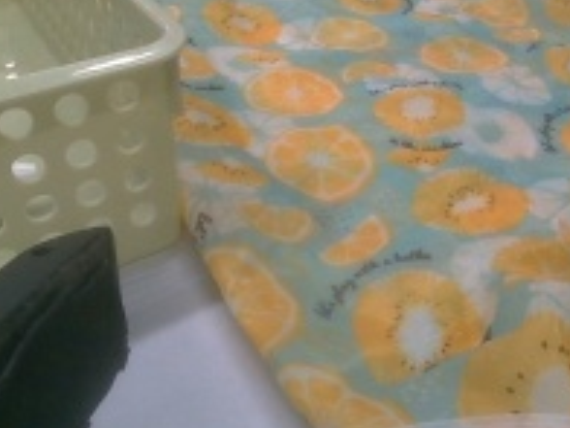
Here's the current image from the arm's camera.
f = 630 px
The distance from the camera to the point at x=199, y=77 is 0.33 metres.
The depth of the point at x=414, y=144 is 0.29 metres.
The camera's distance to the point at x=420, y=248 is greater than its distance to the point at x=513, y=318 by 0.05 metres.
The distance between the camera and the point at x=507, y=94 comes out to 0.32 metres.
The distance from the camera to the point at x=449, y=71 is 0.35 metres.
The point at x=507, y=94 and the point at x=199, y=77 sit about 0.16 metres from each other.
